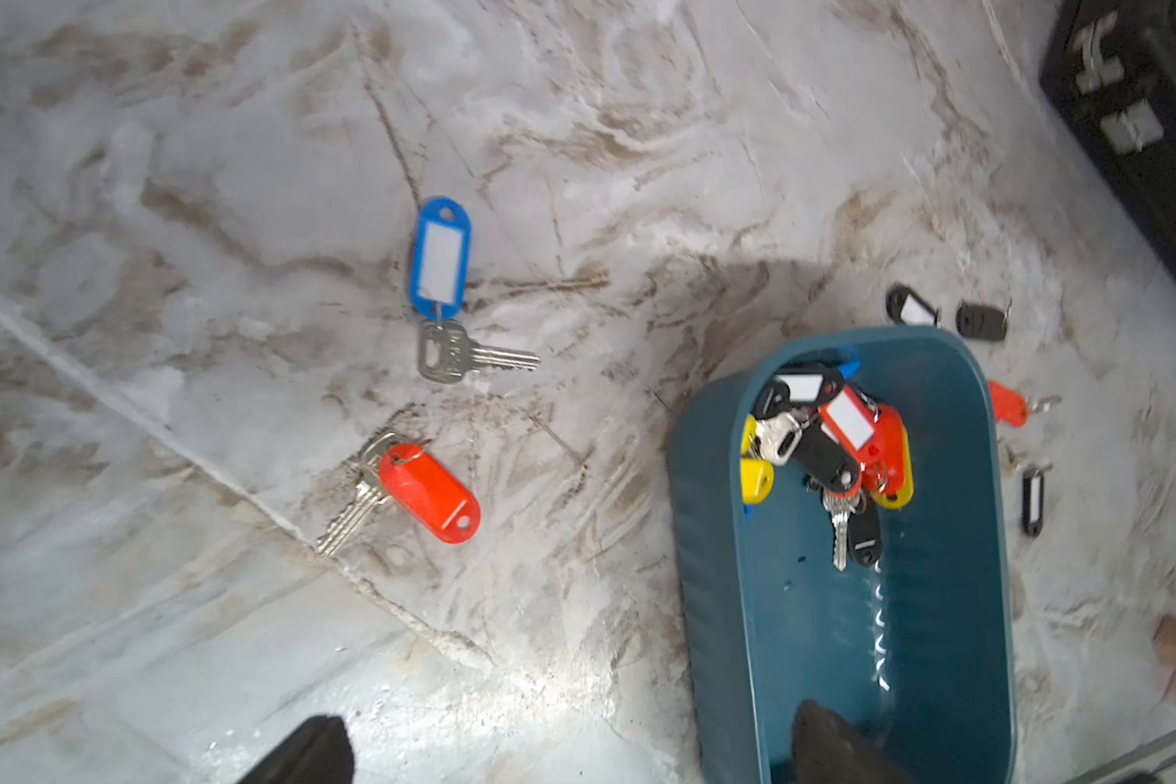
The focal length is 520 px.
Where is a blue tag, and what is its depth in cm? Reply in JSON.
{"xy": [440, 251], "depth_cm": 21.2}
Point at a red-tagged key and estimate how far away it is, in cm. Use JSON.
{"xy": [420, 482], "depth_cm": 20.8}
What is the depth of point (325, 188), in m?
0.20
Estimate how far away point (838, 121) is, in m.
0.30
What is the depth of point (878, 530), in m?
0.31
